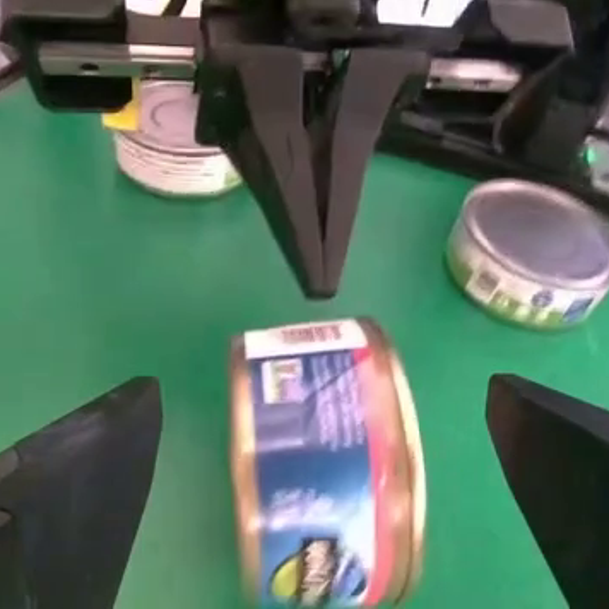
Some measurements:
Input: To land on the gold tin at [389, 396], should the silver-lidded tin at [536, 257] move up or down on screen?
Output: down
Input: If the fingers spread to 0.16 m, is the silver-lidded tin at [536, 257] too wide for them?
Output: no
Input: The gold tin at [389, 396] stays where it is. Does the silver-lidded tin at [536, 257] need to be moved left or right to reach it?
Output: left
Input: Find the gold-lidded tin at [327, 461] in the image. Is the silver-lidded tin at [536, 257] to the right or left of it?
Output: right
Input: does moving the silver-lidded tin at [536, 257] to the gold tin at [389, 396] mean bringing it closer to the camera or farther from the camera?
Output: closer
